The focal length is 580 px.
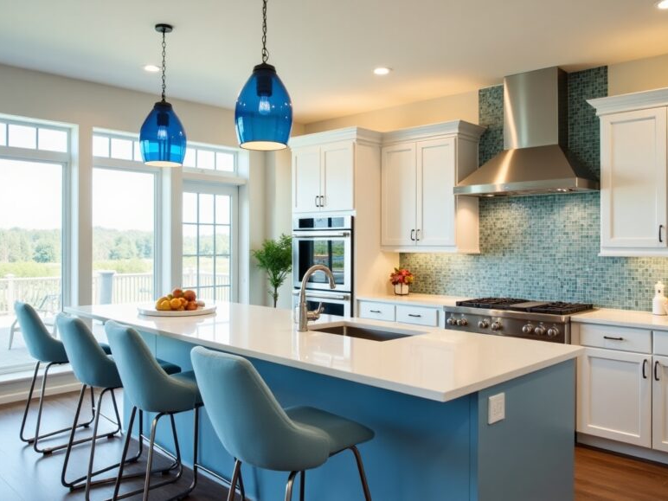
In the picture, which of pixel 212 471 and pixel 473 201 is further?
pixel 473 201

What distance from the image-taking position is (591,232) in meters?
4.46

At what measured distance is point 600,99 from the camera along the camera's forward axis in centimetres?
398

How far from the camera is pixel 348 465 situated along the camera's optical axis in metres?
2.42

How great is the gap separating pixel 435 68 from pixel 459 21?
960 mm

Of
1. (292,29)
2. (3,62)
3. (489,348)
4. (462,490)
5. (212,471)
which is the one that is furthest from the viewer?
(3,62)

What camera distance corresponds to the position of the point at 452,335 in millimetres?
2779

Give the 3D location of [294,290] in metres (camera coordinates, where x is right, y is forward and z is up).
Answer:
(-0.38, 5.60, -0.39)

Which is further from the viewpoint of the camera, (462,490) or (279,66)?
(279,66)

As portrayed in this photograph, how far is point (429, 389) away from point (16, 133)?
4.46 m

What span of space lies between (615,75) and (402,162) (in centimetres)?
178

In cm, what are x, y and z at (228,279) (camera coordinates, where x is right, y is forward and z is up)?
(-117, 634, -32)

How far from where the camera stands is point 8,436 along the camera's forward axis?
149 inches

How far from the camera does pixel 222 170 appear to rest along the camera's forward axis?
625 centimetres

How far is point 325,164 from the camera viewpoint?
5.38 metres

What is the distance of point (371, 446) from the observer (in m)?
2.32

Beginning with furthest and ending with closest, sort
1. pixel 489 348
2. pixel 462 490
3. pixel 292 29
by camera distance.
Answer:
pixel 292 29, pixel 489 348, pixel 462 490

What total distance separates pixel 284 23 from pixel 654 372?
3.15m

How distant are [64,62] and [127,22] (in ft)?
3.83

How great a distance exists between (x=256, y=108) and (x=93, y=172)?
3265mm

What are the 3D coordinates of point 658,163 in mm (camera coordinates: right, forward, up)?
(2095, 3801, 560)

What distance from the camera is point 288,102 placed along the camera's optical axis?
2.63 metres

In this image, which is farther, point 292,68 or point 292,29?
point 292,68
